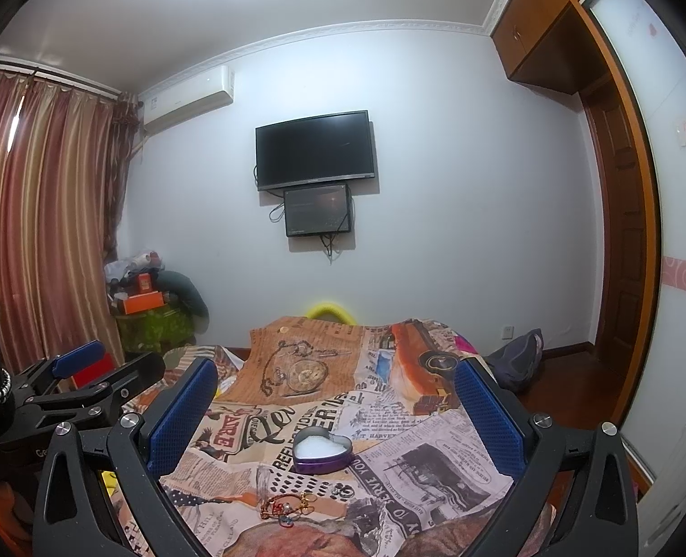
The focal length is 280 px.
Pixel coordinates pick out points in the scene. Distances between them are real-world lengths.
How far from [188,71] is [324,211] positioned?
5.929ft

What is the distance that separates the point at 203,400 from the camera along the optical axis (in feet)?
0.310

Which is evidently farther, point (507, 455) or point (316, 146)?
point (316, 146)

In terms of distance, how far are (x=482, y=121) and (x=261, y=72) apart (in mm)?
1572

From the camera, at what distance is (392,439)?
1.438 ft

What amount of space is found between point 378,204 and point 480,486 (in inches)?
60.22

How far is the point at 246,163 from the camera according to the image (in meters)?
1.675

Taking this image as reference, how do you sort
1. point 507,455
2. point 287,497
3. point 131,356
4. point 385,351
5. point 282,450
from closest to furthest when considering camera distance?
point 507,455 → point 287,497 → point 282,450 → point 385,351 → point 131,356

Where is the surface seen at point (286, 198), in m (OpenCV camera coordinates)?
(-0.336, -0.480, 1.605)

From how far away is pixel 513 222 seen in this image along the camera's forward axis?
5.001ft

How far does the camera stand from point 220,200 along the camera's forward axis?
1.730 metres

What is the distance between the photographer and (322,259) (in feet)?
5.609

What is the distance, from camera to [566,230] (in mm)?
1469

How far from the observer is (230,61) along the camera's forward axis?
5.114ft

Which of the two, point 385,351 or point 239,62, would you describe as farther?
point 239,62

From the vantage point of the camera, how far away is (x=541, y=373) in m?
1.497

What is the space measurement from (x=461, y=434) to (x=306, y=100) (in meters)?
1.912

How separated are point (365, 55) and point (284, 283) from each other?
1685 mm

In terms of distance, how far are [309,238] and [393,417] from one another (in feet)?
4.415

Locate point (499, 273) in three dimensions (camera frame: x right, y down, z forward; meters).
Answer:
(1.006, -0.034, 1.588)

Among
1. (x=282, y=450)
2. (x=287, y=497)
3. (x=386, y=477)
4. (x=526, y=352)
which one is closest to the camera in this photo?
(x=287, y=497)

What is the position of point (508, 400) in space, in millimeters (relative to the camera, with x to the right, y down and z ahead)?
(60, 44, 81)

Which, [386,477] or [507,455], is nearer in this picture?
[507,455]
